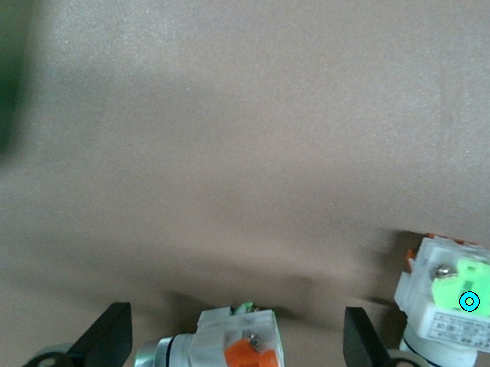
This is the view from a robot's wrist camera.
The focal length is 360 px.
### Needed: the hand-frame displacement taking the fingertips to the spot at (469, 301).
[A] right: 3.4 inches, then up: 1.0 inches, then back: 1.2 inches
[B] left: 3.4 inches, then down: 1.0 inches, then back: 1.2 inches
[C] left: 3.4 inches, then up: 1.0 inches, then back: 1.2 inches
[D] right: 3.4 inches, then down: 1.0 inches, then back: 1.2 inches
[A] right: 3.4 inches, then up: 1.0 inches, then back: 1.2 inches

